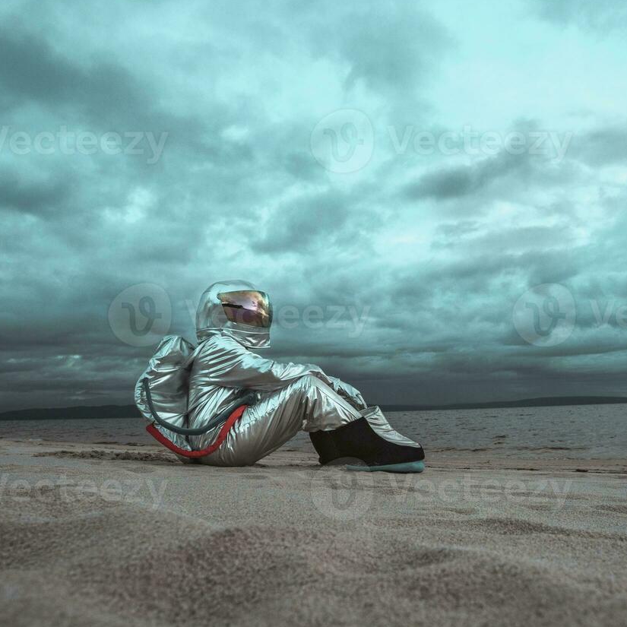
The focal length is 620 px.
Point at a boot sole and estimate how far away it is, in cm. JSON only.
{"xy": [391, 468], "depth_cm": 274.8}
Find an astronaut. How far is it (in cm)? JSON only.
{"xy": [258, 397], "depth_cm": 270.0}
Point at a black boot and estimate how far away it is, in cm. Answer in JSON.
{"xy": [362, 446], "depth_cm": 272.8}
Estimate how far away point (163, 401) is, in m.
2.72
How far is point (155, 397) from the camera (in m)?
2.70
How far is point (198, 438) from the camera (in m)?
2.61
